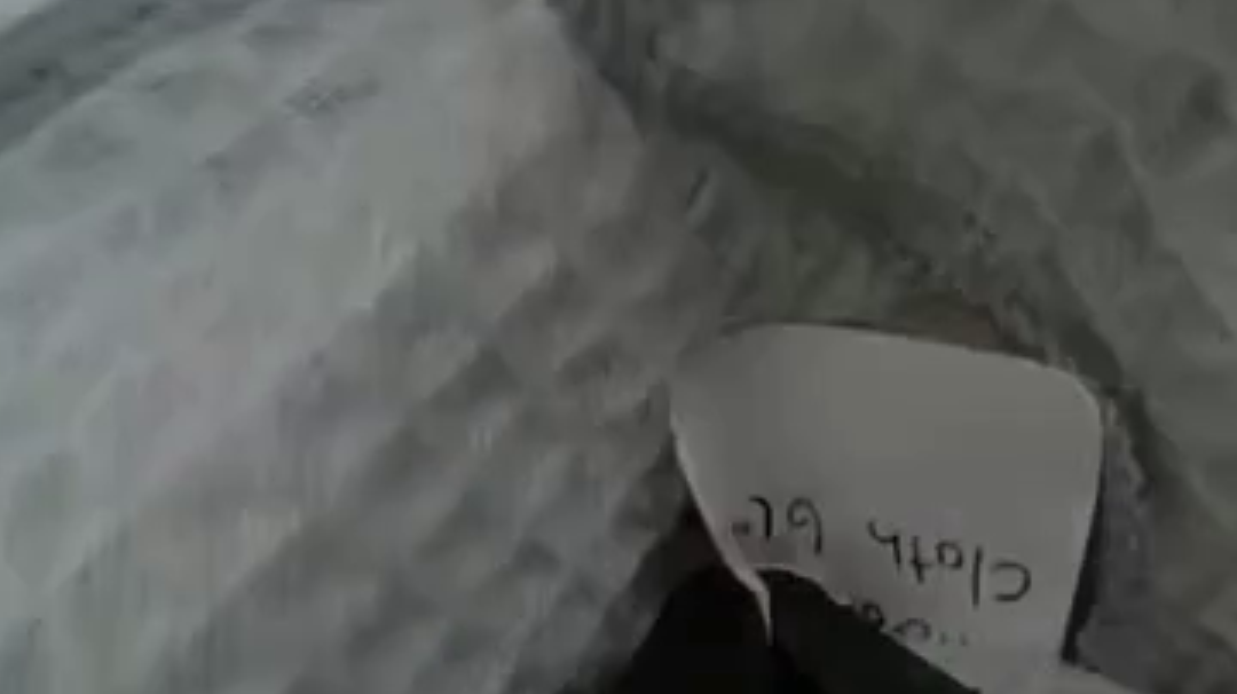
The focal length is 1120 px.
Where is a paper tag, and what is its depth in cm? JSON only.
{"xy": [888, 458], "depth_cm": 10.9}
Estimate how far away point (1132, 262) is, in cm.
10.8
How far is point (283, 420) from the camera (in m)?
0.10
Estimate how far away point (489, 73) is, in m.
0.10
